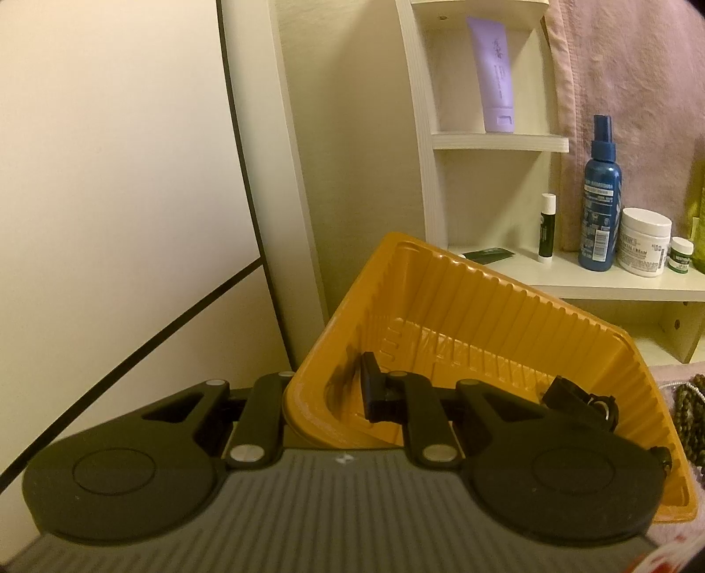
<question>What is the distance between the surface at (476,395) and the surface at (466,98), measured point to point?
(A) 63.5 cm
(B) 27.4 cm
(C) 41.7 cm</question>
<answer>C</answer>
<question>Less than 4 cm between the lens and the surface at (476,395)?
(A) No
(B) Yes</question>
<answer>A</answer>
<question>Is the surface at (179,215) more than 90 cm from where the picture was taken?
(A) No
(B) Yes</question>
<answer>A</answer>
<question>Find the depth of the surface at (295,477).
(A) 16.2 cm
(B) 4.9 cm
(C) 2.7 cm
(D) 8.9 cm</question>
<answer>B</answer>
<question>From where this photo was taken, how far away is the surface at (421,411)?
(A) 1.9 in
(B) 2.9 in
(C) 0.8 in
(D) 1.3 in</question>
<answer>B</answer>
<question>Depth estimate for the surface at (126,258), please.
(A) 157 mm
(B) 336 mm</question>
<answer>B</answer>
